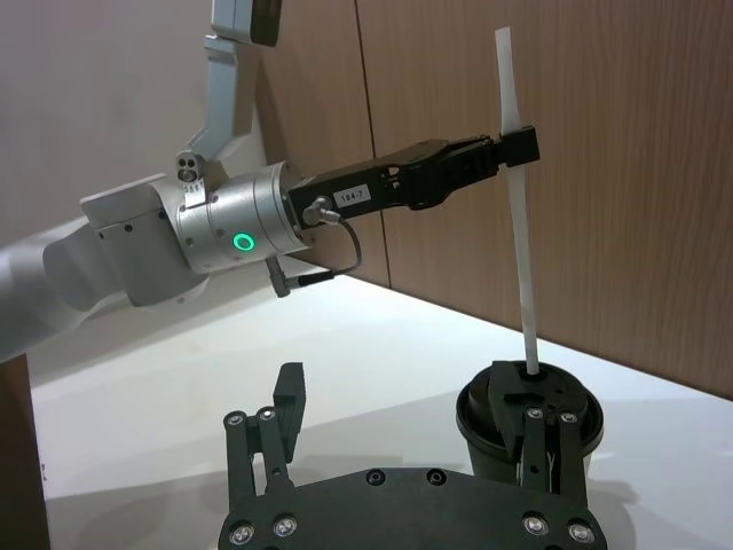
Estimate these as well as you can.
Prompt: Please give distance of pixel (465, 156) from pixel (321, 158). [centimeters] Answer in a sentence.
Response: The distance from pixel (465, 156) to pixel (321, 158) is 59.8 centimeters.

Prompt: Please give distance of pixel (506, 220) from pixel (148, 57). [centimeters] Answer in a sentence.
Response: The distance from pixel (506, 220) to pixel (148, 57) is 67.6 centimeters.

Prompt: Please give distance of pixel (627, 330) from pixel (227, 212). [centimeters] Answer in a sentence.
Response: The distance from pixel (627, 330) to pixel (227, 212) is 41.2 centimeters.

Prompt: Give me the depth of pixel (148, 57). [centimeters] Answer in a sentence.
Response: Seen from the camera, pixel (148, 57) lies at a depth of 77.6 centimeters.

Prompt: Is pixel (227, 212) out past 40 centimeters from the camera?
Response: No.

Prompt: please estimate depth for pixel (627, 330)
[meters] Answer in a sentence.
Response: The estimated depth of pixel (627, 330) from the camera is 0.462 meters.

